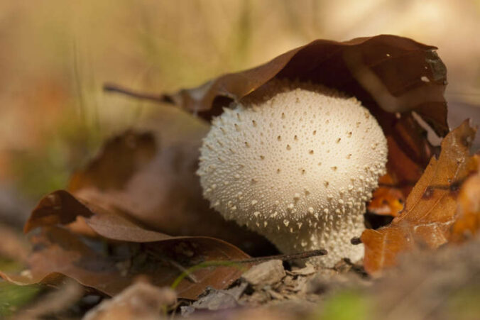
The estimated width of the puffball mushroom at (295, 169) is 36 mm.
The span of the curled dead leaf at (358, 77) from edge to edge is 38 mm.
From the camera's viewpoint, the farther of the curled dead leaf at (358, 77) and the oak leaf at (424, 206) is the curled dead leaf.
